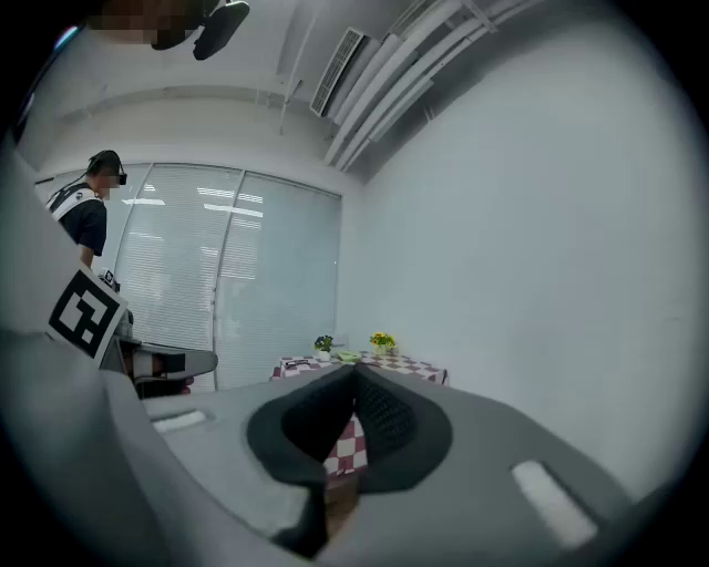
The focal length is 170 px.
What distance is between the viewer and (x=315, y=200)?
1619 millimetres

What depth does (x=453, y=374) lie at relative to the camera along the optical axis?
30.10 inches

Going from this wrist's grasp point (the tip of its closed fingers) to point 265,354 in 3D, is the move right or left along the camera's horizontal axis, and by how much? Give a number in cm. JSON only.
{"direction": "left", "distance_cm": 77.1}

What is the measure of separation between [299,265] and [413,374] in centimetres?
126.2

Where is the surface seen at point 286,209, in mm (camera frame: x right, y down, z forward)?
(-675, -715, 1469)

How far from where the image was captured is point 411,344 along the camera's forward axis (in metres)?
1.056

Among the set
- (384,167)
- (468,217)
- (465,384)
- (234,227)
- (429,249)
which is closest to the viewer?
(465,384)

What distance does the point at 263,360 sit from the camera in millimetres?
1252

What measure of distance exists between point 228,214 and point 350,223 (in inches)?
47.41

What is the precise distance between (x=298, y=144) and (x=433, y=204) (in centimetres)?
167.5

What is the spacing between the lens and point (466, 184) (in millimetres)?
797

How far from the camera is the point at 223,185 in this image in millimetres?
1176

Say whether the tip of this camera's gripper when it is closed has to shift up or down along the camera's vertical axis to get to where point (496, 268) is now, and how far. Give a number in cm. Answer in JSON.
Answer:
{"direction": "up", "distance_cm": 12.6}

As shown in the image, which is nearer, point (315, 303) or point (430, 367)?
point (430, 367)

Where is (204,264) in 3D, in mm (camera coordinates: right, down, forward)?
(-1239, -163, 1086)

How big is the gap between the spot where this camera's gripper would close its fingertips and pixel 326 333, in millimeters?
1535

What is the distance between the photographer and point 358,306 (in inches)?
66.78

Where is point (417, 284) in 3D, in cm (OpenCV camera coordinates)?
(40.5, 0.0, 108.4)

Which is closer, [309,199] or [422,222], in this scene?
[422,222]

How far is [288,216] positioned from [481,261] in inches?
61.87

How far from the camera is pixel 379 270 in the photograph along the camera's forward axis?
146.1 cm

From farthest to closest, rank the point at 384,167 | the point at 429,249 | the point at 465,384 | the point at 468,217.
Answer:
1. the point at 384,167
2. the point at 429,249
3. the point at 468,217
4. the point at 465,384

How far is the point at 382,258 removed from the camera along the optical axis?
143.9 centimetres

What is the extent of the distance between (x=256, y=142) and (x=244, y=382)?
235.8cm

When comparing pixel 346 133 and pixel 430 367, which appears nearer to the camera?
pixel 430 367

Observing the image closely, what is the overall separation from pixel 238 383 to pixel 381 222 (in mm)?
1926

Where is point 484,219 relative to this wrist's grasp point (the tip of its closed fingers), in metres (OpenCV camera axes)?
(0.669, -0.386, 0.607)
